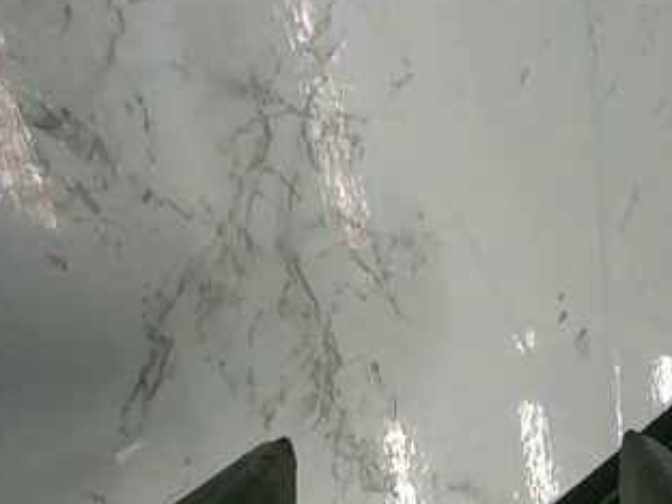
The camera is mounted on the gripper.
(1) Estimate the camera's range to pixel (378, 451). Measure in centimetres.
Solution: 19.3
(2) what is distance of pixel (662, 257) to the camera
Measure in centimetres.
Solution: 25.4
(3) Pixel (233, 29) and pixel (647, 14): which one is nearer to the camera?
Solution: pixel (233, 29)
(4) the depth at pixel (285, 182), in centimetres?
Solution: 16.6
(5) What's the camera depth reading for pixel (160, 203), in centimetres?
Solution: 15.2
(6) what is distance of pixel (403, 470) to the camera
Measure in centimetres.
Solution: 20.0
(7) distance pixel (378, 451) and pixel (403, 470)
Measure in centimetres.
Solution: 1.2
